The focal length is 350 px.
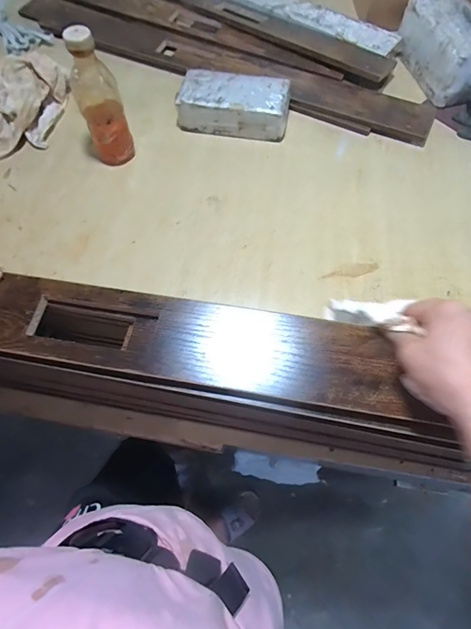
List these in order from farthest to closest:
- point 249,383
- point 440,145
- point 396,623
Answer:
point 396,623
point 440,145
point 249,383

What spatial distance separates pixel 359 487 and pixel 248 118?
44.90 inches

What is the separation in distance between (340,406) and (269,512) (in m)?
1.016

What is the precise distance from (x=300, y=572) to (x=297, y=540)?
8.9 cm

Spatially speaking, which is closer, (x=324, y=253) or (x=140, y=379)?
(x=140, y=379)

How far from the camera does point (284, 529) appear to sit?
1.164m

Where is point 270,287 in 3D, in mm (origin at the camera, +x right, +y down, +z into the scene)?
(56, -42, 563)

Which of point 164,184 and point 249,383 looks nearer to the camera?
point 249,383

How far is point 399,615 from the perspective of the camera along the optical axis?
1046 mm

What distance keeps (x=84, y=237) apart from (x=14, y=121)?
29.3cm

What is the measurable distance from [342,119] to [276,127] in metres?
0.142

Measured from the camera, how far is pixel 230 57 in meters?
0.760

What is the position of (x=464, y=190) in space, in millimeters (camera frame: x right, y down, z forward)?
(406, -220, 629)

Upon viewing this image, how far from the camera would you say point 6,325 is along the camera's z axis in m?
0.357

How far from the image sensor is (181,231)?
24.03 inches

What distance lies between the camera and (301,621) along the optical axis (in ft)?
3.567

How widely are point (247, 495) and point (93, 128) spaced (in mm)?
1105

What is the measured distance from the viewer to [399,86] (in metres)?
0.746

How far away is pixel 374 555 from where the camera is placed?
1123 mm

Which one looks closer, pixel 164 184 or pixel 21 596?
pixel 21 596

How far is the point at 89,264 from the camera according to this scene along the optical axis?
58.1cm

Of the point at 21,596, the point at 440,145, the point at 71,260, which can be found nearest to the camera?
the point at 21,596

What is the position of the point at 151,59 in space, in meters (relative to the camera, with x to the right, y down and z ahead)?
(-0.182, -0.549, 0.762)
